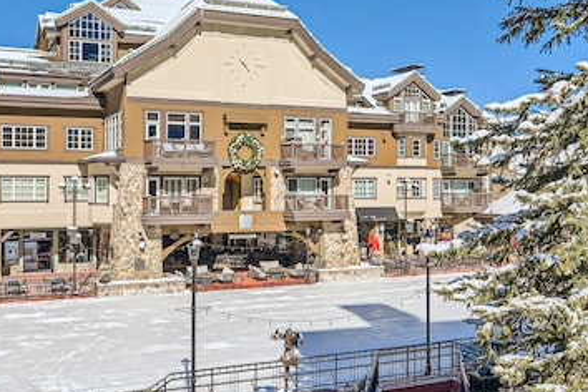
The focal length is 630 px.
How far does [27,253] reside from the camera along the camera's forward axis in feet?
106

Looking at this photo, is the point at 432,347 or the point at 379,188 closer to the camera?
the point at 432,347

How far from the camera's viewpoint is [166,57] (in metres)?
28.9

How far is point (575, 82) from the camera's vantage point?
5560 mm

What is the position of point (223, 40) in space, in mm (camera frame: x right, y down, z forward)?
(-3365, -7385, 30062)

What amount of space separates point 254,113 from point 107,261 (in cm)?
1061

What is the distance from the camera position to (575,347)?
4775mm

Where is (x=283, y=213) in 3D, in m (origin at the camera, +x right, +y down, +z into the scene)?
(-0.54, 0.86, 31.31)

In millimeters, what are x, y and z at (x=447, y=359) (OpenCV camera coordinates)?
(4212, 4492, 17532)

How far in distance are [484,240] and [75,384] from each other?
1244cm

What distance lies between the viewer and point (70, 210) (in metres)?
31.8

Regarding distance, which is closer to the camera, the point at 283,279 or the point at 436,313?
the point at 436,313

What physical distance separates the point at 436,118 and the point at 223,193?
635 inches

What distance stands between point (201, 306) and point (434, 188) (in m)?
21.5

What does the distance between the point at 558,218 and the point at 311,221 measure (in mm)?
26808

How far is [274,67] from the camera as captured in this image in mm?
31260

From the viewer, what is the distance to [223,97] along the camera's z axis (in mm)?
30161

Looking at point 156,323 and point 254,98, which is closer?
point 156,323

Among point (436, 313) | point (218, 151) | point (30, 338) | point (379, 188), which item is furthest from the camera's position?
point (379, 188)

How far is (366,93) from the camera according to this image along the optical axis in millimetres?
41226

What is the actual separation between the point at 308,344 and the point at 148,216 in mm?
11596

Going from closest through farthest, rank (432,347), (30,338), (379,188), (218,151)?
(432,347) → (30,338) → (218,151) → (379,188)

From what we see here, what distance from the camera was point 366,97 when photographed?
133 ft
